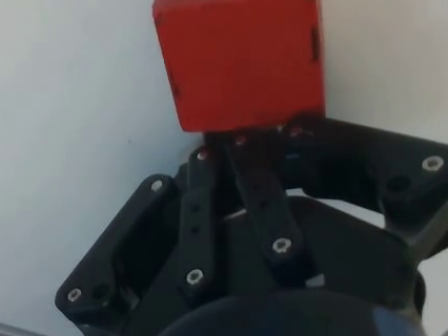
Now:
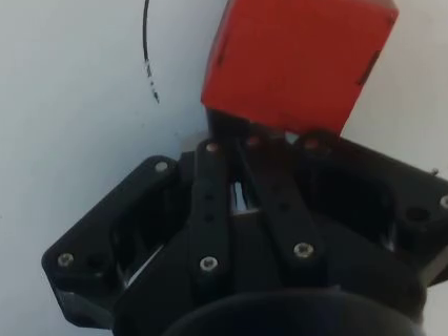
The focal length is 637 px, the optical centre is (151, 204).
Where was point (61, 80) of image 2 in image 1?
out of view
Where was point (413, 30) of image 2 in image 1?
out of view
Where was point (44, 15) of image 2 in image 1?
out of view
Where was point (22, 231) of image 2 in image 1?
out of view
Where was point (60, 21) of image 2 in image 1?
out of view
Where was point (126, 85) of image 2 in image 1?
out of view
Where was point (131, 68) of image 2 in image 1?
out of view
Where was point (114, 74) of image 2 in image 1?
out of view
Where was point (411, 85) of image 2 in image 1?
out of view
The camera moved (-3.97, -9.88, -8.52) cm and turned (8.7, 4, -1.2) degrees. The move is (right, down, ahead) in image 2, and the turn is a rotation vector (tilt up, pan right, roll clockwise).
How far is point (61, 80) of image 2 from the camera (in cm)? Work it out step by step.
Same point in image 1: out of view, so can't triangulate
Depth by eye ≈ 28.5 cm
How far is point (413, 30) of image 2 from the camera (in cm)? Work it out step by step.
Same point in image 1: out of view, so can't triangulate
Depth by eye ≈ 25.1 cm
